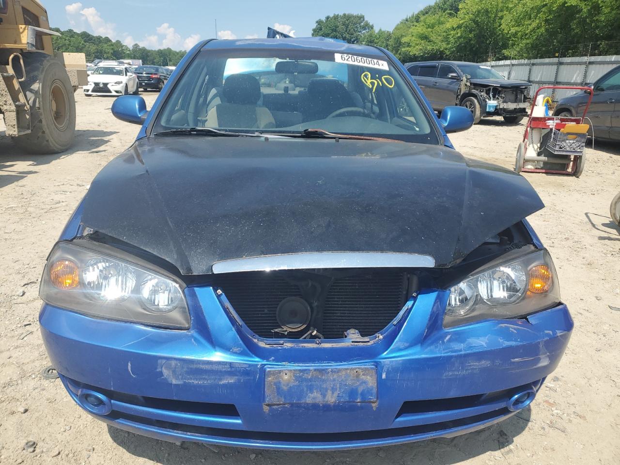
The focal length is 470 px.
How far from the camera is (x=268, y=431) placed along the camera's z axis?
1.43 m

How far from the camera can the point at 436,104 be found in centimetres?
1457

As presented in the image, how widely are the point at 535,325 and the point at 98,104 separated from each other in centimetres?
1889

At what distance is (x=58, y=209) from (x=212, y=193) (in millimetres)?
4164

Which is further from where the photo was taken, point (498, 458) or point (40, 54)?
point (40, 54)

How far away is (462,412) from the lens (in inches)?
60.1

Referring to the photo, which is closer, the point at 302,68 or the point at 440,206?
the point at 440,206

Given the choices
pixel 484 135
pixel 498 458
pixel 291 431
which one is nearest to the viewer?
pixel 291 431

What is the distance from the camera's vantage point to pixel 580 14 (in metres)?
25.9

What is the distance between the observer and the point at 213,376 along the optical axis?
1364 millimetres

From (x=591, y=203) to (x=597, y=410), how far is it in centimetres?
451

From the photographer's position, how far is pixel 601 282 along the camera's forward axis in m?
3.64

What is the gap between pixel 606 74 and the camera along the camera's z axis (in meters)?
9.74

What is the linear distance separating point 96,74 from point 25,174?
16.8 m

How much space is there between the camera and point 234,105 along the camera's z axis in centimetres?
267

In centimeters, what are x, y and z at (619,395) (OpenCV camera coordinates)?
(152, 80, 234)

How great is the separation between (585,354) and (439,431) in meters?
1.59

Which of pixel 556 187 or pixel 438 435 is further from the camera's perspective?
pixel 556 187

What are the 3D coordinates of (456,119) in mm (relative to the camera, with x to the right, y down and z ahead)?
(898, -691, 2912)

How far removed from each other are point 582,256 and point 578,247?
257 millimetres

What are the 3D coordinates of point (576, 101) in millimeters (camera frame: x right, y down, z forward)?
(5731, -2811, 10227)

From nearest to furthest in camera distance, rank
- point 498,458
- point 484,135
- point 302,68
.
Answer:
point 498,458
point 302,68
point 484,135

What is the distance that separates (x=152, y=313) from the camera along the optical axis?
4.80 ft
